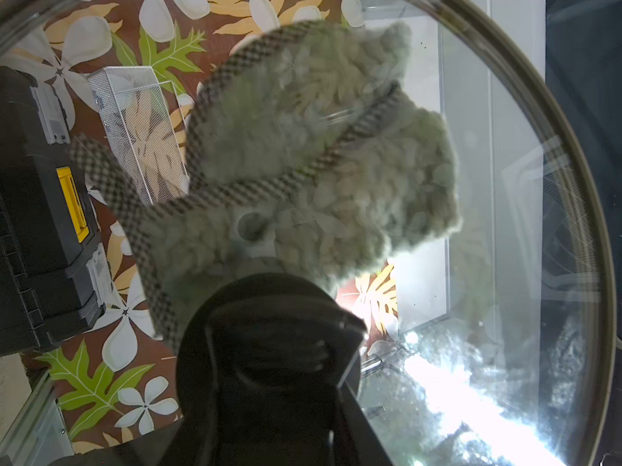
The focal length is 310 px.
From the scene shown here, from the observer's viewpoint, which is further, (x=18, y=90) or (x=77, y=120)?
(x=77, y=120)

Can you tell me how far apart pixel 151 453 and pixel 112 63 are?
673 mm

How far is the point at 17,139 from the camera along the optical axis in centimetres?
38.5

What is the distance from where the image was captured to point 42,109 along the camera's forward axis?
42.8 centimetres

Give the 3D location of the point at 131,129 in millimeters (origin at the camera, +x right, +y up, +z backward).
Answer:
(-399, 215, -628)

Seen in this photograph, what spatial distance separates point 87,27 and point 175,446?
80.2cm

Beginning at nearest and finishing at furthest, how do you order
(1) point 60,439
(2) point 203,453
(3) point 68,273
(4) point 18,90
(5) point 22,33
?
1. (2) point 203,453
2. (5) point 22,33
3. (4) point 18,90
4. (3) point 68,273
5. (1) point 60,439

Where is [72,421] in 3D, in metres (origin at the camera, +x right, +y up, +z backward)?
(-0.548, -0.404, -0.669)

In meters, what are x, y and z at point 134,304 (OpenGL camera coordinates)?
(-0.416, -0.156, -0.688)

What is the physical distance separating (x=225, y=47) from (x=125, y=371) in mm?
759

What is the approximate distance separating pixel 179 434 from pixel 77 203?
0.594 metres

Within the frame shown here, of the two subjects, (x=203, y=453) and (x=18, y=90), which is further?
(x=18, y=90)

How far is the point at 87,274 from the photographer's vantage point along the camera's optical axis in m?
0.493

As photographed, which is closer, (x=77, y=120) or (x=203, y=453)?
(x=203, y=453)

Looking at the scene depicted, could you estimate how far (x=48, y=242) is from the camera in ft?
1.419

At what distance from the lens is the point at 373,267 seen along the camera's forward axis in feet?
0.385

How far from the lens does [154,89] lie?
63.4cm

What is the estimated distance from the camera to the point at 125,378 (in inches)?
27.71

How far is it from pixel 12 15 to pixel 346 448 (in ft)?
0.554

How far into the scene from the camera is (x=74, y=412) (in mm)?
668

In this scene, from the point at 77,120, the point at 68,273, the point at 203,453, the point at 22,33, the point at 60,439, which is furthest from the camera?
the point at 60,439

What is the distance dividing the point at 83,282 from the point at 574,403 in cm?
60.0

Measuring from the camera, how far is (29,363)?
2.026 ft
